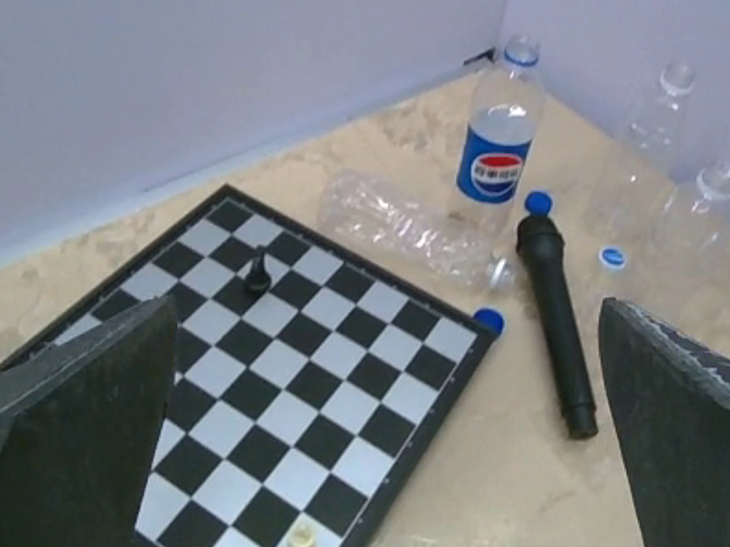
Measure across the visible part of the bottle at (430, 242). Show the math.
True size ≈ 20.6 cm
Endpoints: (323, 192), (512, 281)
Size in pixels = √((512 − 323)² + (281 − 192)²) = 209 px
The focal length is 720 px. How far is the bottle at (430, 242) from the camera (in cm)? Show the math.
Distance from the camera = focal length × true size / size in pixels = 720 × 20.6 / 209 = 71.0 cm
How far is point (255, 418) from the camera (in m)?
0.559
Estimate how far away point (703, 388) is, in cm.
9.4
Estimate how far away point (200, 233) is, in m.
0.689
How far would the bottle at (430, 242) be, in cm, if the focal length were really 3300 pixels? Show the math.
Distance from the camera = focal length × true size / size in pixels = 3300 × 20.6 / 209 = 325.3 cm
